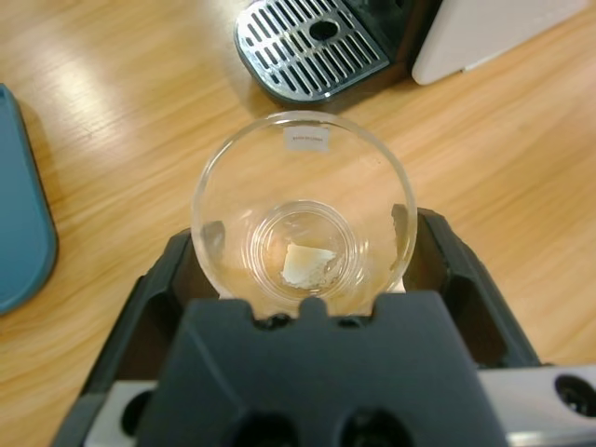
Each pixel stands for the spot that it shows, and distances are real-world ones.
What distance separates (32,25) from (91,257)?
0.20 m

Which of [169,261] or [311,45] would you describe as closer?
[169,261]

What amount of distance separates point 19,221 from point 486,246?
29.0 centimetres

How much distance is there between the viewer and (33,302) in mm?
159

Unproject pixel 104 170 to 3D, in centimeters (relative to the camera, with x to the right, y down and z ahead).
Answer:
(-12.8, -4.5, 17.7)

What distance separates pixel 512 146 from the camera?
18.7 cm

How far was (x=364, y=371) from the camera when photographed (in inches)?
1.79

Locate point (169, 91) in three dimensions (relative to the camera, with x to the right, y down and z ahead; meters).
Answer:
(-0.092, -0.103, 0.190)

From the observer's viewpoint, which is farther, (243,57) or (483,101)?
(483,101)

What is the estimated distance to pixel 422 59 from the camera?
167 millimetres

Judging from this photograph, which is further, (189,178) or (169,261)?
(189,178)

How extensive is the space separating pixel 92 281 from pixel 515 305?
0.827 feet

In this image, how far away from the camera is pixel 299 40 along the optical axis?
17.0 cm

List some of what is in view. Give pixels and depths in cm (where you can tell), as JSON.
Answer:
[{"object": "glass", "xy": [303, 219]}, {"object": "coffee", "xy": [305, 263]}, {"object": "tray", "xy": [23, 214], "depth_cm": 16.7}, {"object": "grille", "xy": [312, 47], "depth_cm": 16.9}]

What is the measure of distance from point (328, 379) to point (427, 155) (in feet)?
0.59

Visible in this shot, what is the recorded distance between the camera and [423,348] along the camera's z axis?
48 mm

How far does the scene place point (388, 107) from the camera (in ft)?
0.63

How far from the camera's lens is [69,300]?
160 mm
